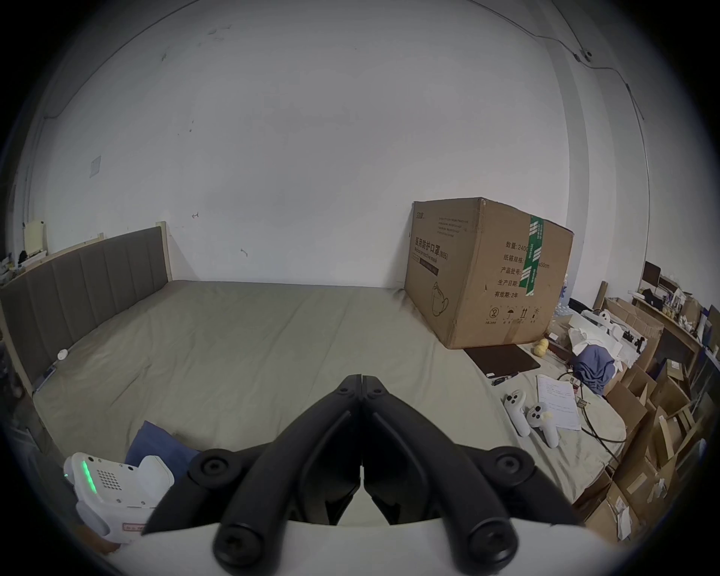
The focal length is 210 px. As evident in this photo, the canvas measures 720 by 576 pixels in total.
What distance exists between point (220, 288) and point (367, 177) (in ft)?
3.206

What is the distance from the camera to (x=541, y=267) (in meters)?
0.592

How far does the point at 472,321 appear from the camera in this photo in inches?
25.27

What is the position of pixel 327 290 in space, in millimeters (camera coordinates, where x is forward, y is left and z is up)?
(1090, 167, -12)

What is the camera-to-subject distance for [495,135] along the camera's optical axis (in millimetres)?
925

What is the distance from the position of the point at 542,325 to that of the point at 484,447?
0.672 m

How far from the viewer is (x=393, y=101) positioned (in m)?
0.857

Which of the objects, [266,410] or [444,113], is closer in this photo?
[266,410]

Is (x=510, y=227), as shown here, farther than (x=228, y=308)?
No

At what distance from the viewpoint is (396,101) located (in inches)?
33.77

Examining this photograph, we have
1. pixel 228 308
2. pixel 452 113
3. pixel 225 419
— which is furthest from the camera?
pixel 452 113

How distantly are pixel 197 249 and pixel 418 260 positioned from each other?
127.5 cm

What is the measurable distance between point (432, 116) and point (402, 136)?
0.790ft

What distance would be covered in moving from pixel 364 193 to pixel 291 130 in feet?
1.743

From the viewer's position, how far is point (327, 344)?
0.645 meters

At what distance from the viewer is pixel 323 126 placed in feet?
2.932

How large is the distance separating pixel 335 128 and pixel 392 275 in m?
0.877

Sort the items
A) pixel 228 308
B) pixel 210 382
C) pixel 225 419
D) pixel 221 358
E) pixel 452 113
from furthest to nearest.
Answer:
pixel 452 113, pixel 228 308, pixel 221 358, pixel 210 382, pixel 225 419

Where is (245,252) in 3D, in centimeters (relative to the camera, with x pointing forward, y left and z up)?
(108.7, 64.8, 20.6)

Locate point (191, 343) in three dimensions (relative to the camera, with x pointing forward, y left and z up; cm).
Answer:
(53.6, 54.1, -17.6)

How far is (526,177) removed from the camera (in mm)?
1021

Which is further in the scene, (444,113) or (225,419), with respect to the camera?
(444,113)

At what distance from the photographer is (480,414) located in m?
0.395
